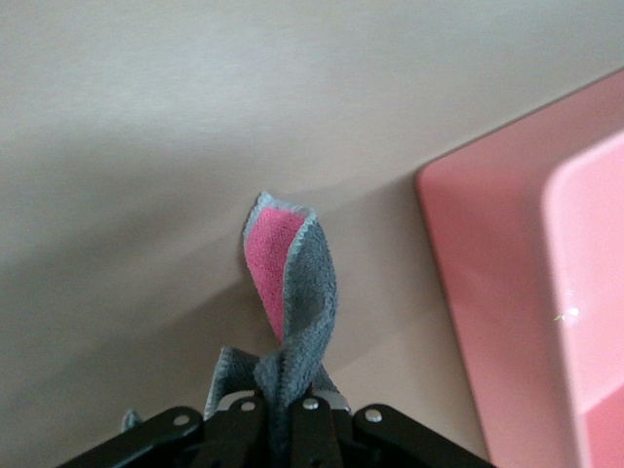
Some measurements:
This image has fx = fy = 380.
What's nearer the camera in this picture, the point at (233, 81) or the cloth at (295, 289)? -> The cloth at (295, 289)
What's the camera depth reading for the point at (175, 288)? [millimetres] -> 201mm
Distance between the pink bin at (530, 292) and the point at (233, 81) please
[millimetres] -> 175mm
